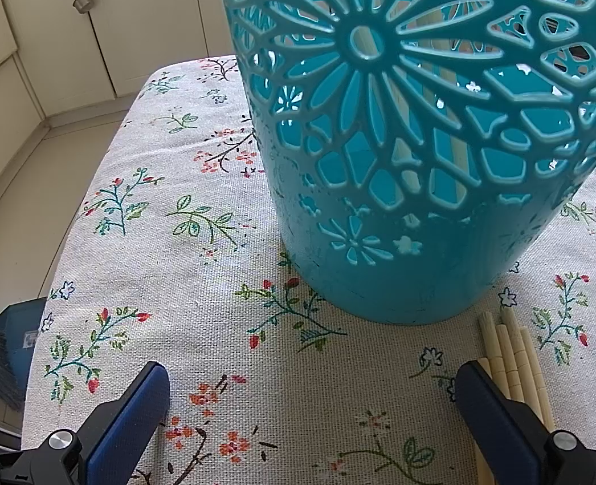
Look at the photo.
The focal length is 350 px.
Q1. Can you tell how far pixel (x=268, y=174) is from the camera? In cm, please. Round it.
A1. The range from the camera to pixel (x=268, y=174) is 10 cm.

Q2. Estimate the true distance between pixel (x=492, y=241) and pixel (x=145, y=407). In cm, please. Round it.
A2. Pixel (x=492, y=241) and pixel (x=145, y=407) sit about 11 cm from each other.

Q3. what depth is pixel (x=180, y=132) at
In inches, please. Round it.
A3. From where the picture was taken, pixel (x=180, y=132) is about 8 in away.

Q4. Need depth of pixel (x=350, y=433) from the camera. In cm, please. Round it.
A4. The estimated depth of pixel (x=350, y=433) from the camera is 10 cm.

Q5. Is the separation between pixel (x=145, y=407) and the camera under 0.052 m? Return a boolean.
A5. False

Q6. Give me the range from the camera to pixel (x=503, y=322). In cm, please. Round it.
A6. The camera is separated from pixel (x=503, y=322) by 12 cm.

